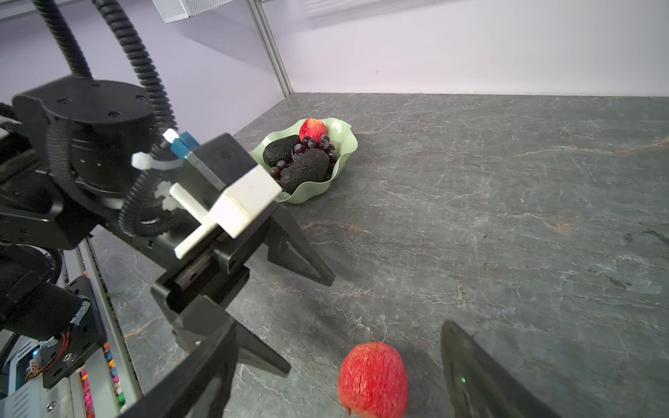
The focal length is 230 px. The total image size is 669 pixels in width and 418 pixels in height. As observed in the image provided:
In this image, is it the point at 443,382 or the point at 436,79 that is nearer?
the point at 443,382

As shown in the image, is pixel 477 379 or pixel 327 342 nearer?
pixel 477 379

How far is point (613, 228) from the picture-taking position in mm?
248

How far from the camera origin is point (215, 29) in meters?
0.70

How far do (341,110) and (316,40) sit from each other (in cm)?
24.9

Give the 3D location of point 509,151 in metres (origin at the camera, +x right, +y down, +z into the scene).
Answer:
(0.268, -0.073, 0.365)

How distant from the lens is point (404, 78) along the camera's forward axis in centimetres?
61.6

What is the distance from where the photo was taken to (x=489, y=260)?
0.26 meters

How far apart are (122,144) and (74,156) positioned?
34 mm

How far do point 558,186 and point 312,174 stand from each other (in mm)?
331

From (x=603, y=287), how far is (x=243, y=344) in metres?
0.31

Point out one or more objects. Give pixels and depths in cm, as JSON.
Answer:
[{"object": "bowl", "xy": [344, 159], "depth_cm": 38.5}]

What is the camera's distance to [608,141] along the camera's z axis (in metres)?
0.33

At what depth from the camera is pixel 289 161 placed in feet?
1.51

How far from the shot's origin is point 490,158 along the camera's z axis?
1.199 ft

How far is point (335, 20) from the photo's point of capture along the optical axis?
2.114 feet

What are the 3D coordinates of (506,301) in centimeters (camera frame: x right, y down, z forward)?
(16.7, 9.2, 23.0)

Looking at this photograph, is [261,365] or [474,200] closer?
[261,365]
